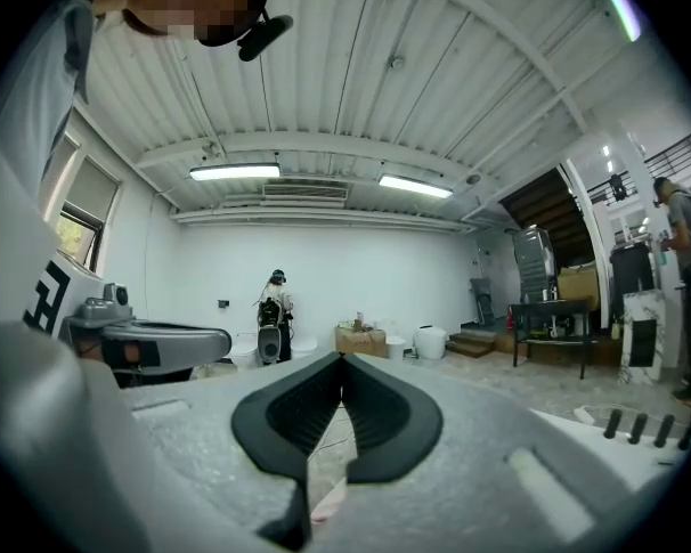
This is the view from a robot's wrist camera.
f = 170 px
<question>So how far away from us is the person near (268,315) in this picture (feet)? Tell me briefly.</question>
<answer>Estimated at 7.1 ft.</answer>
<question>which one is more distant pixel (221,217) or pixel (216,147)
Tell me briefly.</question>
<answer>Pixel (221,217), by depth.</answer>
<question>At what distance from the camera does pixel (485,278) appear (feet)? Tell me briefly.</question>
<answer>I'd estimate 11.9 ft.</answer>
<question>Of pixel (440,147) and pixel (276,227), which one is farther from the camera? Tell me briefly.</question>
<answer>Probably pixel (276,227).</answer>
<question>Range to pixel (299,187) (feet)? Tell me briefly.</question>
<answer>The depth is 7.5 ft.</answer>
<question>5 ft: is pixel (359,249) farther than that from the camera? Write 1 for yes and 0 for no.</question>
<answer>1</answer>
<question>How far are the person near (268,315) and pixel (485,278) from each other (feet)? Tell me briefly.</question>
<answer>Roughly 15.5 ft.</answer>
